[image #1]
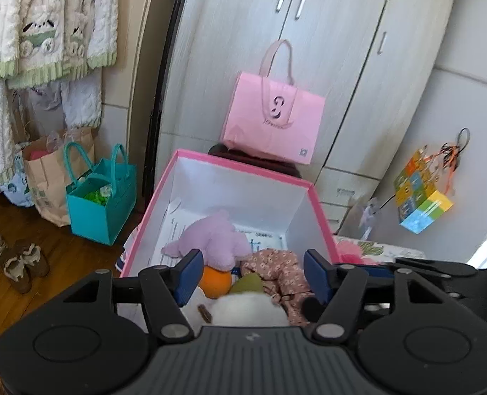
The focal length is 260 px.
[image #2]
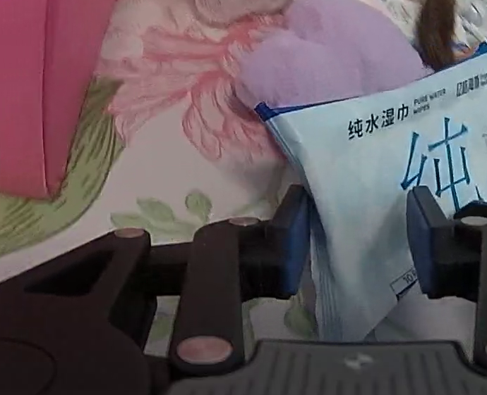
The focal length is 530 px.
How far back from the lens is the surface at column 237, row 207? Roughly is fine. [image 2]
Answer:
20 cm
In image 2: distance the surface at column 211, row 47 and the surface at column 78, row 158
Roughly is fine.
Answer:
10 cm
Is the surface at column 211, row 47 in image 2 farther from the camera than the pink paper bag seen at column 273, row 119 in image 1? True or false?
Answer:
false
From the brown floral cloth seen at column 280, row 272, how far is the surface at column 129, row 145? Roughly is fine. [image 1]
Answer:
104 cm
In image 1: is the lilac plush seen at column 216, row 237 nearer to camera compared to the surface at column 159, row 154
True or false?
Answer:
true
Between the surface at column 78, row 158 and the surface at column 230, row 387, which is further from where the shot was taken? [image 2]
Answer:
the surface at column 78, row 158
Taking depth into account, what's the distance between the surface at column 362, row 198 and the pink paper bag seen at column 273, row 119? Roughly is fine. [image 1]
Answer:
68 cm
